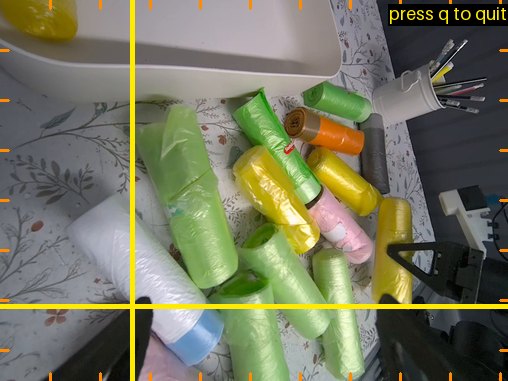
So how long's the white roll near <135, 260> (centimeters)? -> Roughly 14.4 centimetres
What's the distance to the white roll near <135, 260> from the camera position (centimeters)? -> Roughly 17.0 centimetres
